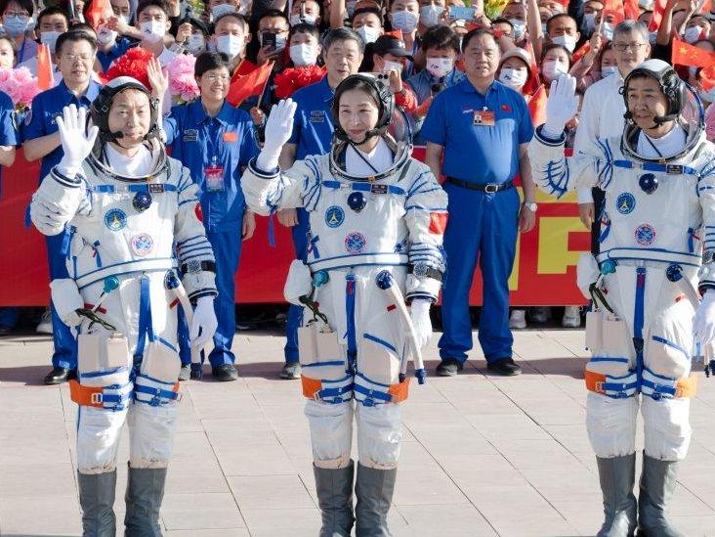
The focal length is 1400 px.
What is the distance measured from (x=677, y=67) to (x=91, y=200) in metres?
6.88

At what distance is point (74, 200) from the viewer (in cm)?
515

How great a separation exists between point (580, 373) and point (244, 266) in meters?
2.47

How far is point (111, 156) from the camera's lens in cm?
543

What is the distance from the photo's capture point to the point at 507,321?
8.78 m

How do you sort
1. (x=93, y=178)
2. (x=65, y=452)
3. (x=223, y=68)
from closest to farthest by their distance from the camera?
(x=93, y=178)
(x=65, y=452)
(x=223, y=68)

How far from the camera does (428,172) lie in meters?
5.64

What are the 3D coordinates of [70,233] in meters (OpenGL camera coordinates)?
(-1.13, 0.14, -5.53)

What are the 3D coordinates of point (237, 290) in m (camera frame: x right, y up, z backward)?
(-0.83, -0.16, -9.73)

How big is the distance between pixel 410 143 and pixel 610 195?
86 centimetres

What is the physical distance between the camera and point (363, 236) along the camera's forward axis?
216 inches

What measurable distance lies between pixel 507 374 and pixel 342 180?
346 centimetres

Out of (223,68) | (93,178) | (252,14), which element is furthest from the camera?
(252,14)

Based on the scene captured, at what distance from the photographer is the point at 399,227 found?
5576mm

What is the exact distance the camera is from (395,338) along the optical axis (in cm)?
550

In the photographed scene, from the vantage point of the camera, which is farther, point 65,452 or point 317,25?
point 317,25

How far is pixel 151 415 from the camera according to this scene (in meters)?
5.40

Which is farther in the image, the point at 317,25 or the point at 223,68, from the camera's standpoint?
the point at 317,25

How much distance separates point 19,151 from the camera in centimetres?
936

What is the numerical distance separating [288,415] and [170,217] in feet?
7.73

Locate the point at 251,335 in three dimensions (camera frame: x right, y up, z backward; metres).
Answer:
(-0.74, -0.46, -9.79)

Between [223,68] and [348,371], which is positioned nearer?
[348,371]

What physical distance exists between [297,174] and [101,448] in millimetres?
1310
